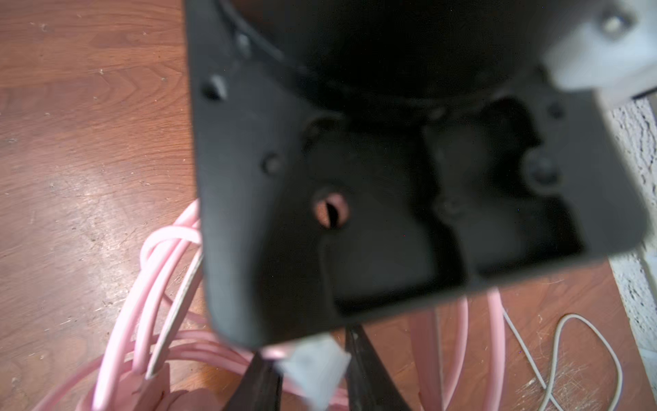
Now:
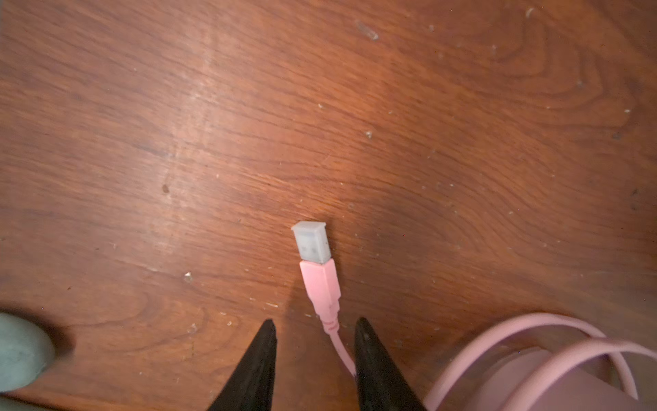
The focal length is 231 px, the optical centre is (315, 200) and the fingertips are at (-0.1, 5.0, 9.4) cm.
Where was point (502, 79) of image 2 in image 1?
[114, 107]
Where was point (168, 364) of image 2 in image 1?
out of view
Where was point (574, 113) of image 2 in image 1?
[174, 92]
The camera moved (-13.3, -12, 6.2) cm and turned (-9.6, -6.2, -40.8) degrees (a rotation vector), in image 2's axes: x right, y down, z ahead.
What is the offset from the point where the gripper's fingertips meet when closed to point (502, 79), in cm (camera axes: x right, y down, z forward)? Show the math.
In image 1: (114, 107)
Lens distortion: small
With the camera's turn undone = (114, 107) rotated by (9.6, 6.2, 40.8) degrees = (256, -43)
Parallax in x = 256 - 502 = -246 px
Pixels from centre = 256 - 315 = -59 px
Depth = (focal length * move right - pixels from centre * move ahead) / parallax = (231 * (-13.3) - (-59) * 6.2) / (-246) = (-3072.3 - (-365.8)) / (-246) = -2706.5 / (-246) = 11.0 cm
Right of the camera ≈ 9.0 cm
Down from the camera ≈ -5.4 cm
Offset = (right, down, depth) - fingertips = (9.0, -5.4, 11.0) - (-0.1, 5.0, 9.4) = (9.1, -10.4, 1.6) cm
Is that point where the fingertips would close? no
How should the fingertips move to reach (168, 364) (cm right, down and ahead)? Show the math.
In image 1: out of view, so can't triangulate
Depth by eye ≈ 11.5 cm
Right of the camera ≈ -7.3 cm
Down from the camera ≈ 7.7 cm
Offset = (right, down, depth) - fingertips = (-7.3, 7.7, 11.5) - (-0.1, 5.0, 9.4) = (-7.2, 2.7, 2.1) cm
Is that point where the fingertips would close? no
